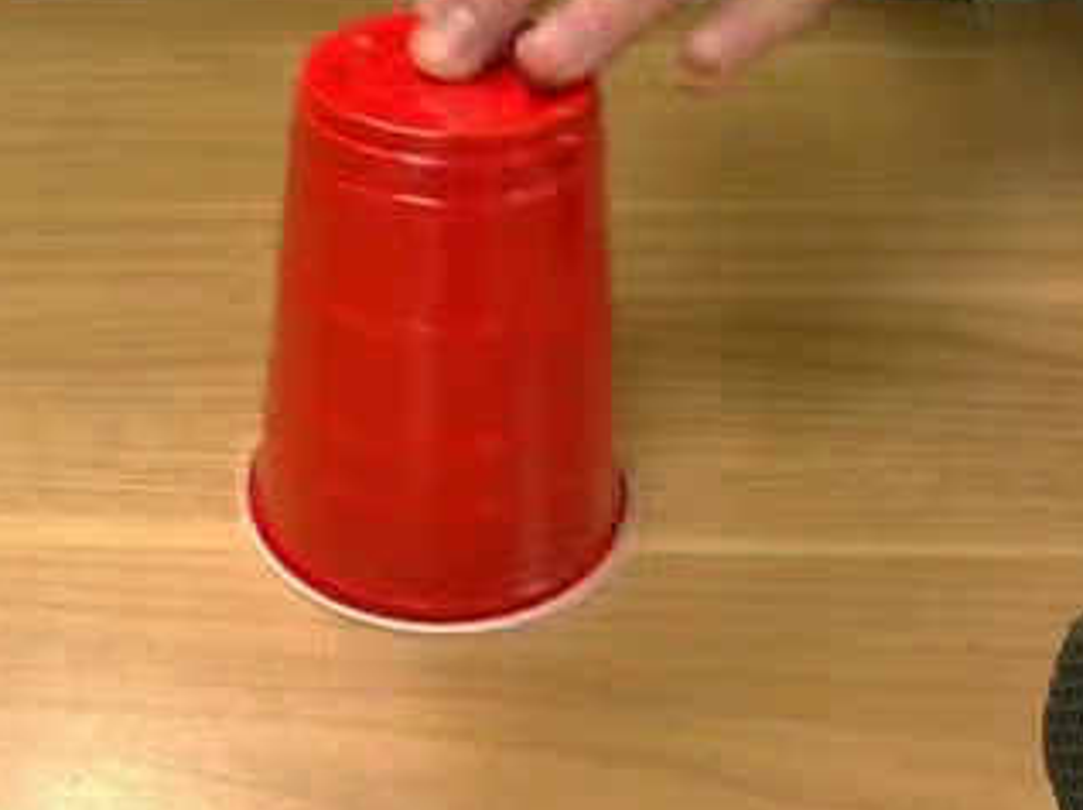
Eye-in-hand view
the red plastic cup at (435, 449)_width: 73 mm
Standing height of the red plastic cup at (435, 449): 115 mm
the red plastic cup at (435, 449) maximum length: 122 mm
